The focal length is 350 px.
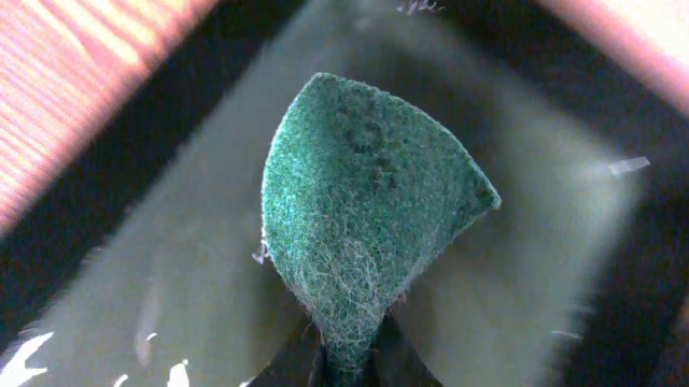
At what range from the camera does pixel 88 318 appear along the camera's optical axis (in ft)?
0.39

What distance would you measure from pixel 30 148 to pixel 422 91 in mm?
153

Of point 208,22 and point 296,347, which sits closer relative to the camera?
point 296,347

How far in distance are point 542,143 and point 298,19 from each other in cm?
12.1

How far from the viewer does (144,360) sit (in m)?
0.12

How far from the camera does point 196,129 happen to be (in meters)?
0.13

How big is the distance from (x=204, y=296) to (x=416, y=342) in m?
0.08

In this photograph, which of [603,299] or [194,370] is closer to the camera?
[194,370]

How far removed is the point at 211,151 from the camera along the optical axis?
134mm

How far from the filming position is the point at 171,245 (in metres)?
0.13

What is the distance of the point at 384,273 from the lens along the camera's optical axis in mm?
78

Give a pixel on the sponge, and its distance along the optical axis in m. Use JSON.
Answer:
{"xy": [361, 215], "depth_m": 0.082}

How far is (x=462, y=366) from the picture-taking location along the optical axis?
0.460 ft

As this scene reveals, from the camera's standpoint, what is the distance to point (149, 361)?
4.77 inches

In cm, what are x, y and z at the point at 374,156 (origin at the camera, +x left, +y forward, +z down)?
(-0.7, 8.7, -0.9)

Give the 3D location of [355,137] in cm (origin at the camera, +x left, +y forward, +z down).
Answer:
(-0.2, 8.9, -1.5)

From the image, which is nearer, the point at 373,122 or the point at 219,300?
the point at 373,122

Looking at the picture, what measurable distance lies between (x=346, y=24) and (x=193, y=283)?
12.2cm
